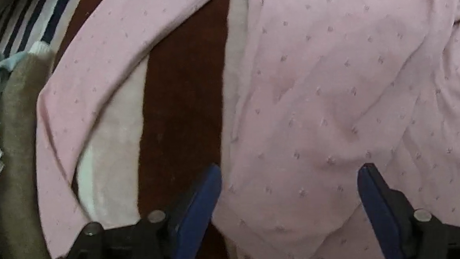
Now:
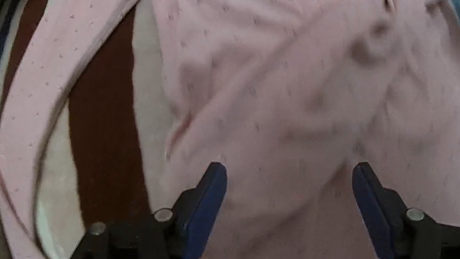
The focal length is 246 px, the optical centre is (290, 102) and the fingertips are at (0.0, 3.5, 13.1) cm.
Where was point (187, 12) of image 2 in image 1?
[274, 2]
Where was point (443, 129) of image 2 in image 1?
out of view
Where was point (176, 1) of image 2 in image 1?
out of view
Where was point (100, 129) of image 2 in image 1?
[182, 88]
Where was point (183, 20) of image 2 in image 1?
[269, 8]
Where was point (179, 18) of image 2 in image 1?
[267, 6]
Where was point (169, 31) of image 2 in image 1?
[257, 15]
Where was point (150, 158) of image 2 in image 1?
[230, 125]
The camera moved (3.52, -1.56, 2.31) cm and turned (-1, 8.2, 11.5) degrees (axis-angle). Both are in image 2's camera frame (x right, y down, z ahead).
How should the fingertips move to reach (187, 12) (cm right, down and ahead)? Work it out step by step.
In image 1: (274, 2)
Lens distortion: too large to triangulate
Depth by eye ≈ 18.2 cm
Right of the camera ≈ -8.6 cm
Down from the camera ≈ -7.5 cm
Offset = (right, down, depth) − fingertips = (-8.6, -7.5, 18.2) − (0.0, 3.5, 13.1) = (-8.6, -11.0, 5.1) cm
Is that point where the fingertips would close? no
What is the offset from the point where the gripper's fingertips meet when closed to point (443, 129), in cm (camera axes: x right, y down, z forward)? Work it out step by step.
In image 1: out of view, so can't triangulate
Depth by eye ≈ 20.7 cm
Right of the camera ≈ 15.0 cm
Down from the camera ≈ 2.7 cm
Offset = (right, down, depth) − fingertips = (15.0, 2.7, 20.7) − (0.0, 3.5, 13.1) = (15.0, -0.8, 7.6) cm
Is that point where the fingertips would close? no
